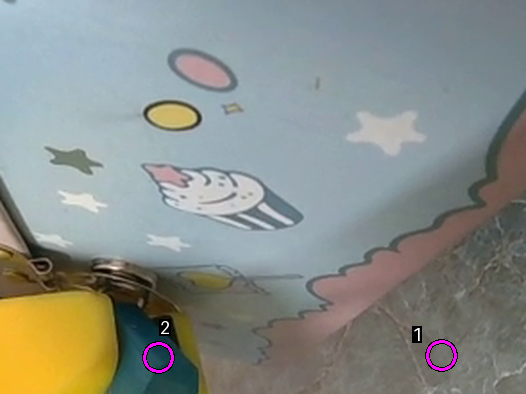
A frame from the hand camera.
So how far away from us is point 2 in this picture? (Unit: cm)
10.8 cm.
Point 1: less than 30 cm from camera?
Yes.
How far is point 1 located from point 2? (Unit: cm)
12.5 cm.
